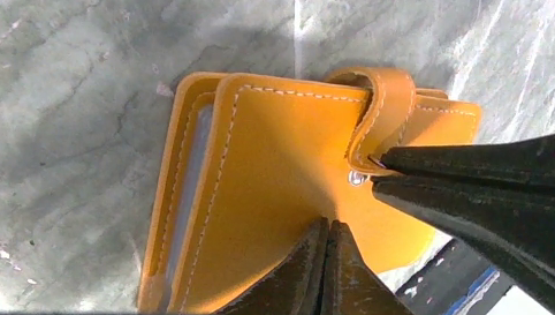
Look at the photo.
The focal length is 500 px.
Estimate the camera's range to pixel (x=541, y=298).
Estimated at 0.123 m.
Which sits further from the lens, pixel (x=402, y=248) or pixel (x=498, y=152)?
Pixel (x=402, y=248) is further away.
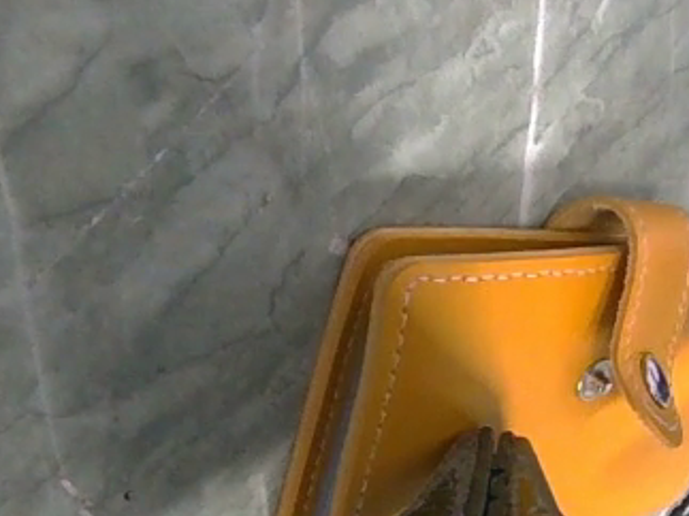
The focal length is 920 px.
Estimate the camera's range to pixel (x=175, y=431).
Estimated at 0.132 m.
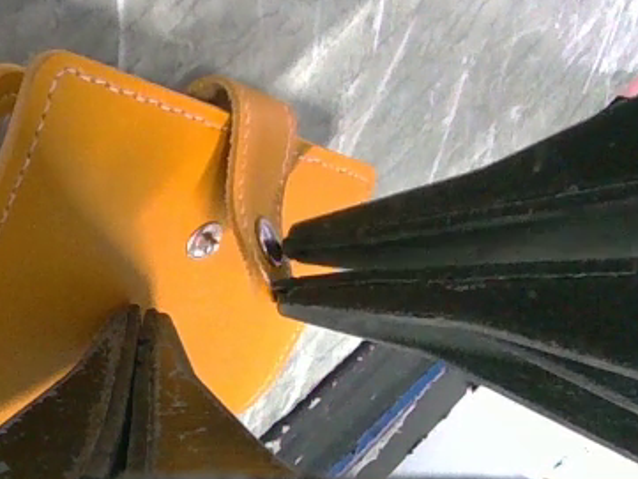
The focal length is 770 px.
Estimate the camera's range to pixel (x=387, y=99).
Estimated at 0.211 m.
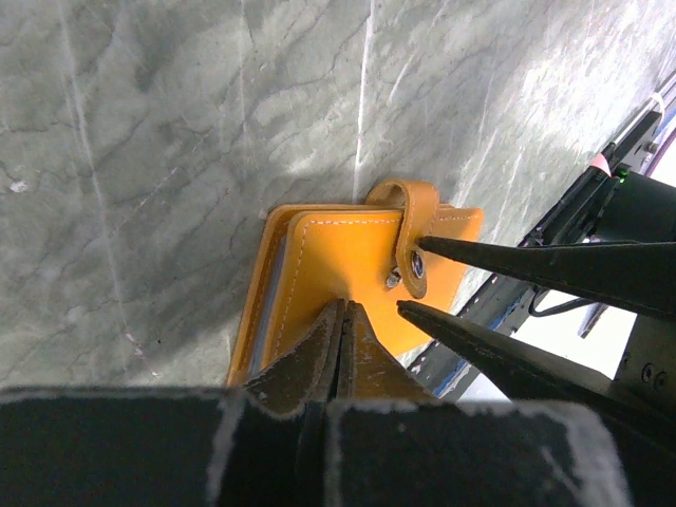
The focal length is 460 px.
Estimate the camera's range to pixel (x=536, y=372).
Estimated at 0.117 m.
